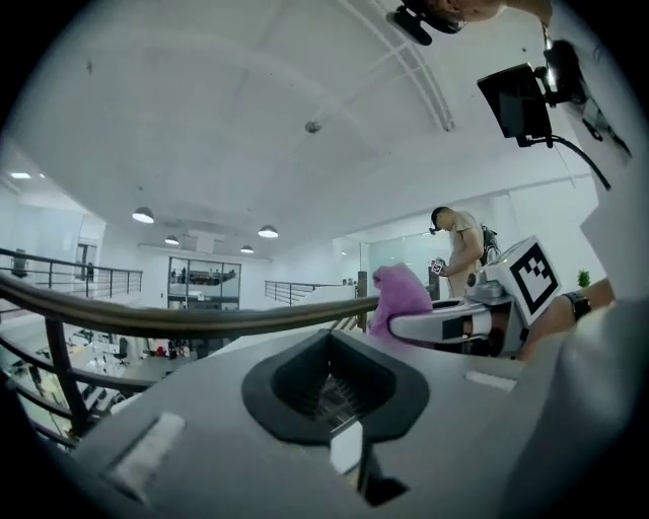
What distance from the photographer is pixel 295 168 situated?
10.493 feet

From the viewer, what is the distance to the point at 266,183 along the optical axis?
3649 millimetres

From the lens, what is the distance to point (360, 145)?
8.128ft

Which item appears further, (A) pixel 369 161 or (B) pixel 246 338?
(A) pixel 369 161

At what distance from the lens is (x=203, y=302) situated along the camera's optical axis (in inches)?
224.81

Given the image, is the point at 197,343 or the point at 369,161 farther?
the point at 197,343

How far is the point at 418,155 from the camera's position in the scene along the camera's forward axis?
2121 mm

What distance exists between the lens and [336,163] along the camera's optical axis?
3.045 metres

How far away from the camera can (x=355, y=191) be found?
125.69 inches

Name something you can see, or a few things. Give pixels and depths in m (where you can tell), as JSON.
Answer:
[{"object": "handrail", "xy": [202, 322], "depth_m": 0.308}, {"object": "cloth", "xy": [401, 297]}]

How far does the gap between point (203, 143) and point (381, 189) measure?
362.8cm

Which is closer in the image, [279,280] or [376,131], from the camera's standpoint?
[376,131]

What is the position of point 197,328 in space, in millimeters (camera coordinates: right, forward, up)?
(-326, 295, -187)

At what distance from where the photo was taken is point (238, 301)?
674.7cm

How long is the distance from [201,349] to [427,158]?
852.4cm

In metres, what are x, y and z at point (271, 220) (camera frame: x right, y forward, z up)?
(-2.083, 5.506, 1.303)

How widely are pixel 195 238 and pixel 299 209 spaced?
13.729 feet

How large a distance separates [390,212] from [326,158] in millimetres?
1758
